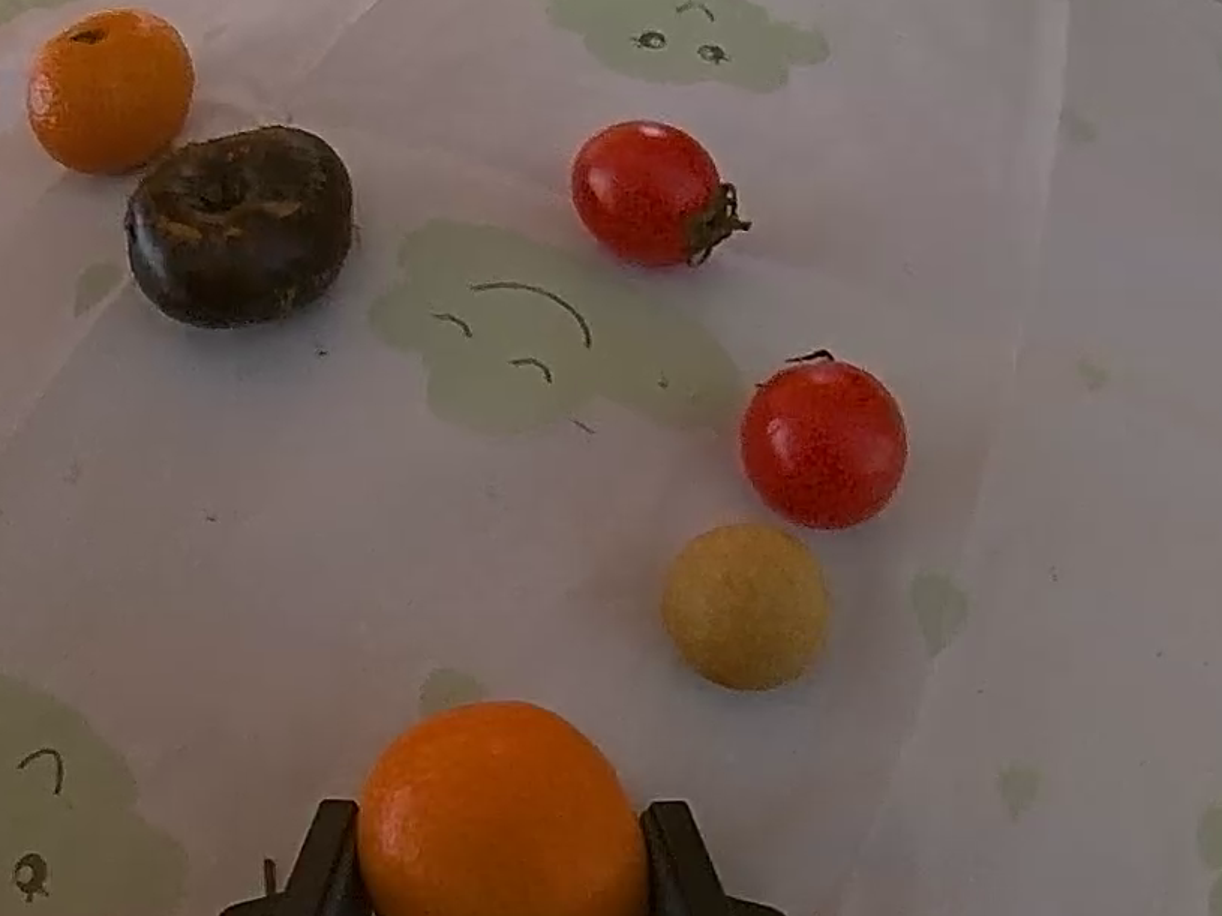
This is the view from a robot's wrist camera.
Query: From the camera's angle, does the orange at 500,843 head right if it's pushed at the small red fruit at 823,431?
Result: Yes.
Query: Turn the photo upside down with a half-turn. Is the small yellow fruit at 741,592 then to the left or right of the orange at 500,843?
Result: Left.
